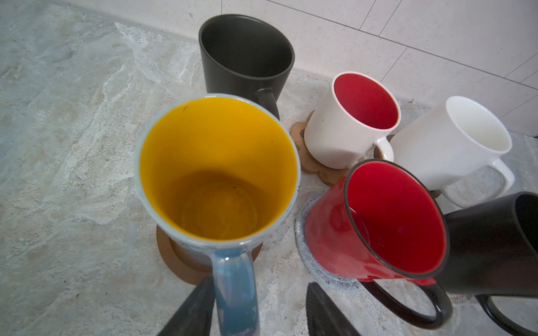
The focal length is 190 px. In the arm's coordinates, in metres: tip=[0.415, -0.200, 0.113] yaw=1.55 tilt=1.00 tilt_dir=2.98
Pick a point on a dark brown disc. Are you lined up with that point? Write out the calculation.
Dark brown disc: pixel (180, 262)
Spot straight below the gripper: (235, 291)
Error right in the picture ≈ -0.054 m
Error up in the picture ≈ 0.023 m
Picture right, in the arm's axes = (cos(yaw), sin(yaw)) = (cos(1.55), sin(1.55)) = (0.021, 1.000)
Picture up, in the arm's axes = (-sin(yaw), cos(yaw)) = (-1.000, 0.021)
Move = error right * picture right + error up * picture up = -0.054 * (0.021, 1.000) + 0.023 * (-1.000, 0.021) = (-0.024, -0.054) m
Target = tip + move = (0.415, -0.200) + (-0.024, -0.054) = (0.391, -0.254) m
Length of the move = sqrt((-0.024)^2 + (-0.054)^2) = 0.059 m
Lined up (within 0.02 m)? 0.059 >= 0.02, so no
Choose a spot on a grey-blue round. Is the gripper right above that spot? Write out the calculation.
Grey-blue round: pixel (308, 262)
Spot straight below the gripper: (235, 291)
Error right in the picture ≈ 0.079 m
Error up in the picture ≈ 0.025 m
Picture right, in the arm's axes = (cos(yaw), sin(yaw)) = (cos(1.55), sin(1.55)) = (0.021, 1.000)
Picture up, in the arm's axes = (-sin(yaw), cos(yaw)) = (-1.000, 0.021)
Move = error right * picture right + error up * picture up = 0.079 * (0.021, 1.000) + 0.025 * (-1.000, 0.021) = (-0.023, 0.080) m
Target = tip + move = (0.415, -0.200) + (-0.023, 0.080) = (0.392, -0.120) m
Length of the move = sqrt((-0.023)^2 + 0.080^2) = 0.083 m
Lined up (within 0.02 m)? 0.083 >= 0.02, so no
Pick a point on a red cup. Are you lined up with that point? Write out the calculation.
Red cup: pixel (378, 227)
Spot straight below the gripper: (235, 291)
Error right in the picture ≈ 0.153 m
Error up in the picture ≈ 0.056 m
Picture right, in the arm's axes = (cos(yaw), sin(yaw)) = (cos(1.55), sin(1.55)) = (0.021, 1.000)
Picture up, in the arm's axes = (-sin(yaw), cos(yaw)) = (-1.000, 0.021)
Move = error right * picture right + error up * picture up = 0.153 * (0.021, 1.000) + 0.056 * (-1.000, 0.021) = (-0.053, 0.154) m
Target = tip + move = (0.415, -0.200) + (-0.053, 0.154) = (0.362, -0.046) m
Length of the move = sqrt((-0.053)^2 + 0.154^2) = 0.163 m
Lined up (within 0.02 m)? 0.163 >= 0.02, so no
